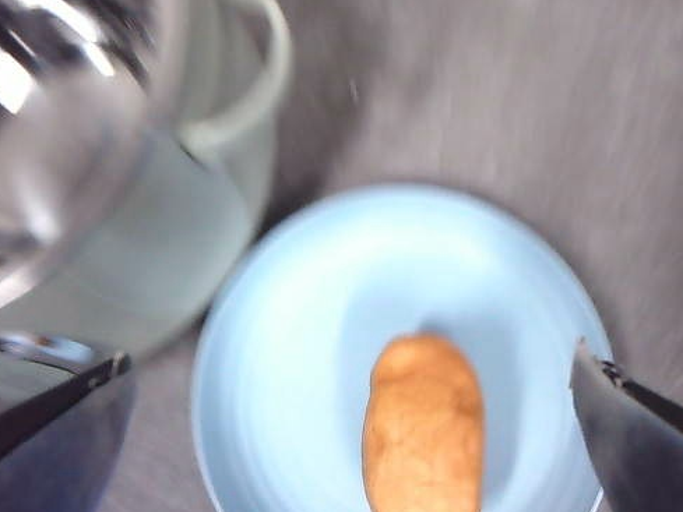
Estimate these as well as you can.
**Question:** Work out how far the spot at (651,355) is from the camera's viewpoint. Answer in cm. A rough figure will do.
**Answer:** 31 cm

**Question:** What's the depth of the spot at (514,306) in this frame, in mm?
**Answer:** 315 mm

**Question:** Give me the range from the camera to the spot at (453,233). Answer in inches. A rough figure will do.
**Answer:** 13 in

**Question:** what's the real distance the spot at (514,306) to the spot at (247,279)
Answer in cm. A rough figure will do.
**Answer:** 14 cm

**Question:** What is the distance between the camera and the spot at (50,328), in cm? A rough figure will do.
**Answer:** 25 cm

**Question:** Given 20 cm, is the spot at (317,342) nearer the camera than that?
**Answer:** No

